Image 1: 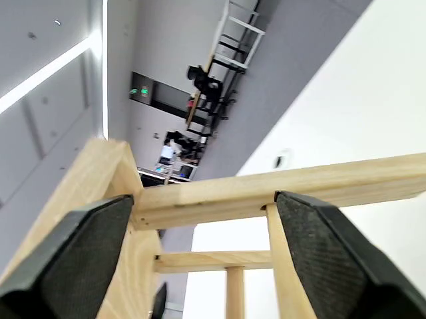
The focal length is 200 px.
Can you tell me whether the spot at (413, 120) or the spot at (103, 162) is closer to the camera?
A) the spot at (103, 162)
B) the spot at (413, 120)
A
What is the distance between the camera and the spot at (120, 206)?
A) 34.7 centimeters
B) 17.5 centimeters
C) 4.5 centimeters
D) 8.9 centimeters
D
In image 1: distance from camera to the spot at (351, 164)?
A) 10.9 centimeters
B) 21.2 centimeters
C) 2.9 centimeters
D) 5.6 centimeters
A
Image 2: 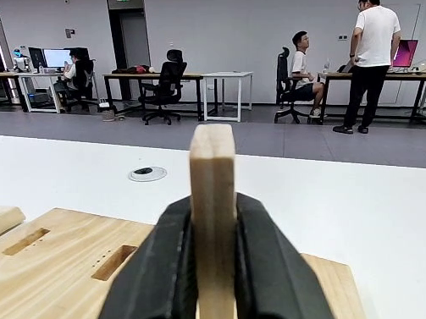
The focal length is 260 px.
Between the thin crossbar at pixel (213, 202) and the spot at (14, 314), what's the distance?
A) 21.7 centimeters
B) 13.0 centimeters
B
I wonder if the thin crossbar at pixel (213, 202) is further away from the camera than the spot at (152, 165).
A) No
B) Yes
A
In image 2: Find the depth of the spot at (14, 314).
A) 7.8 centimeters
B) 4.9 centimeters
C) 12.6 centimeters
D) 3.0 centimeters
C
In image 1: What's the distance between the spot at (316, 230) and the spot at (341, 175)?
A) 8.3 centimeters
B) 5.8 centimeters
B
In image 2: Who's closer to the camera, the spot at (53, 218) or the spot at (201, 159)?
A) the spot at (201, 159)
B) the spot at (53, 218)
A
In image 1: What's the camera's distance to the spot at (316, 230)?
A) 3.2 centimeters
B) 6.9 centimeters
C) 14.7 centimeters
B
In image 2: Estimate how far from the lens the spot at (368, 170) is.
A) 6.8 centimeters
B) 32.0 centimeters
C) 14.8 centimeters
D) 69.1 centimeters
B
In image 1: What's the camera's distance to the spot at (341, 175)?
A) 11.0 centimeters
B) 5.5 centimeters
A
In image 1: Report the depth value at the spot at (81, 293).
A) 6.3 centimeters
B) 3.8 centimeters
A
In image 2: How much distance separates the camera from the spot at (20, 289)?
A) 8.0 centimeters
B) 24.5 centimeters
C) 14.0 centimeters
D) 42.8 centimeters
C
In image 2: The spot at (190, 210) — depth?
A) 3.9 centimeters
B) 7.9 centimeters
B
